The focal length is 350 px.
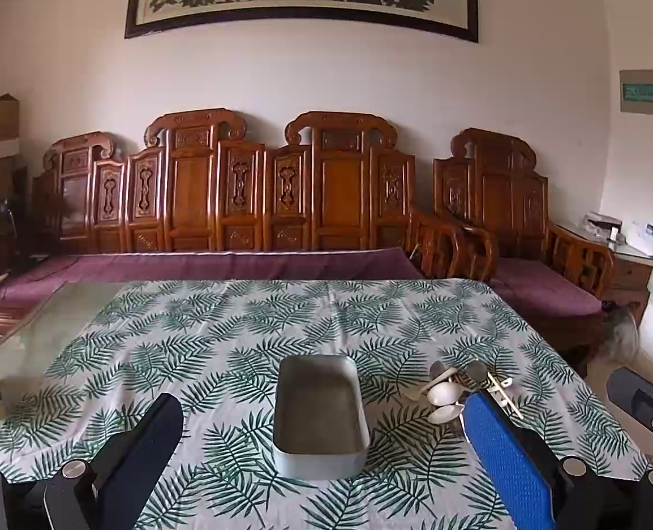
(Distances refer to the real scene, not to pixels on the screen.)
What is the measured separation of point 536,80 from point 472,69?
16.88 inches

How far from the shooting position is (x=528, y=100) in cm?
153.8

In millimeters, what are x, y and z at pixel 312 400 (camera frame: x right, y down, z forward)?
(-23, 213, 521)

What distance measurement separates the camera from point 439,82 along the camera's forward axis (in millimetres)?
1511

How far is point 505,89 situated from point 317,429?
186.6 centimetres

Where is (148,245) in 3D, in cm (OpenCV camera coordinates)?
(-86.6, -11.1, 154.4)

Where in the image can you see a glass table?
[41,342]

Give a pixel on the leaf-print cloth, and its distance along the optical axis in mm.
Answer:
[267,523], 312 mm

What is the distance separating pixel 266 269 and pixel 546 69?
1.902 meters

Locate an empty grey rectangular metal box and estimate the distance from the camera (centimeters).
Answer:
[321, 416], 48.9 centimeters

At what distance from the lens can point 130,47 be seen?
1342 mm

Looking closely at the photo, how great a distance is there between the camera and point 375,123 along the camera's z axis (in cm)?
152.8

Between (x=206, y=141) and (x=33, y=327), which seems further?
(x=206, y=141)

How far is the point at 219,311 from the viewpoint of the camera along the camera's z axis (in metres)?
0.786

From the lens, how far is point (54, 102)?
136.6 centimetres

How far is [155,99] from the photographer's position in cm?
145.4

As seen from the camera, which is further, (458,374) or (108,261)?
(108,261)

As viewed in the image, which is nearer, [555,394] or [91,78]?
[555,394]

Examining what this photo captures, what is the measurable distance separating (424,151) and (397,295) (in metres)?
1.006

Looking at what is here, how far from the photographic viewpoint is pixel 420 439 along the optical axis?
0.449 m
